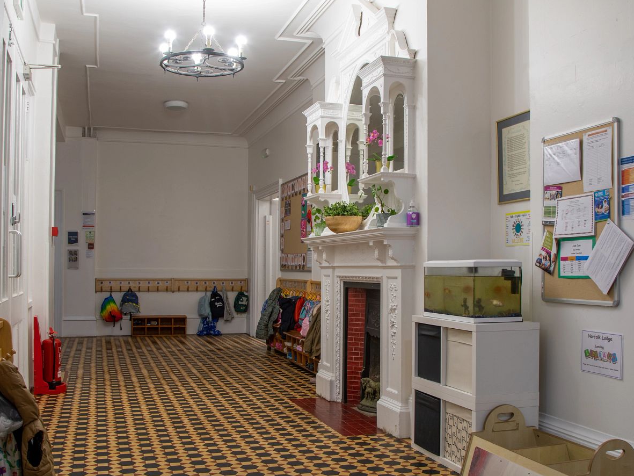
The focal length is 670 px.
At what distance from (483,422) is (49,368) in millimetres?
4005

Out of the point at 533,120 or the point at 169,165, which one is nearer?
the point at 533,120

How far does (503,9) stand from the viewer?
4.59m

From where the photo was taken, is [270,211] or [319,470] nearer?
[319,470]

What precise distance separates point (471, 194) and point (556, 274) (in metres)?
1.07

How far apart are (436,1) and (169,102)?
5.58m

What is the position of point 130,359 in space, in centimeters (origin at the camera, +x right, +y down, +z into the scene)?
(-232, 151, 824)

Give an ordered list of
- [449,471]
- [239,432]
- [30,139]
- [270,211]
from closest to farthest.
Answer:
[449,471]
[239,432]
[30,139]
[270,211]

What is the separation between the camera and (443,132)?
181 inches

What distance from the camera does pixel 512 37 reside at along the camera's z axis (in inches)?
176

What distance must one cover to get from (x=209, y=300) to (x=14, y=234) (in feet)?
22.2

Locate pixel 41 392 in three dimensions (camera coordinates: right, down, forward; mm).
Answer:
(-2452, 1379, 5897)

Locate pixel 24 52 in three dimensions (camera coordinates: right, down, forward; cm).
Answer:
(-227, -144, 524)

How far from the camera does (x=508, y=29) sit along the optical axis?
4.52 m

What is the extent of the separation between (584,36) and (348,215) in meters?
2.25

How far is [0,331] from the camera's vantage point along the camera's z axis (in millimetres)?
3018

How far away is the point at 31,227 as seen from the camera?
19.6 ft

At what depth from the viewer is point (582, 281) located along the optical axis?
139 inches

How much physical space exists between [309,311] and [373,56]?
10.6ft

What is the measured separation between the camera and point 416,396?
4.28m

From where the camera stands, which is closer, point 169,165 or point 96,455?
point 96,455

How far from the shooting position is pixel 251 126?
35.6 feet

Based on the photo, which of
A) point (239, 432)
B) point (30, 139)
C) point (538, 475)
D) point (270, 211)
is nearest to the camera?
point (538, 475)
